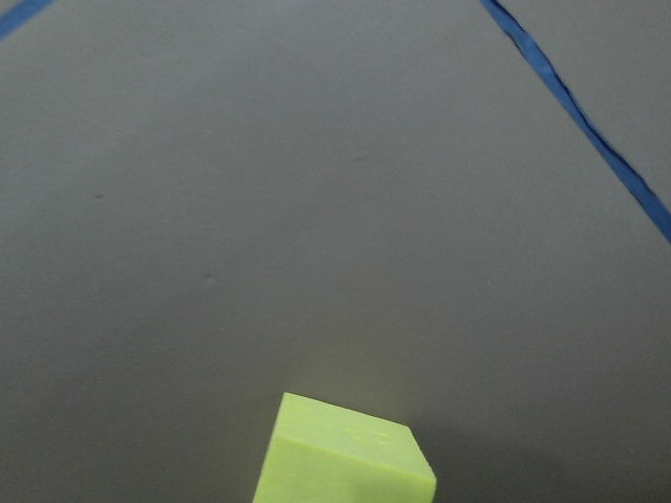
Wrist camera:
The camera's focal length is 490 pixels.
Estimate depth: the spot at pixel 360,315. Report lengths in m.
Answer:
0.237 m.
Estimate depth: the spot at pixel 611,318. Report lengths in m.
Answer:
0.241 m.
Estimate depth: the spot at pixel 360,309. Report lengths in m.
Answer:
0.237 m.
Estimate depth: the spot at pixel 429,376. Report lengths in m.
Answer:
0.237 m.
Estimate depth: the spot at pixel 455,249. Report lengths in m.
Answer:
0.240 m.
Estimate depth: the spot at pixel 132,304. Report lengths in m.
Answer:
0.234 m.
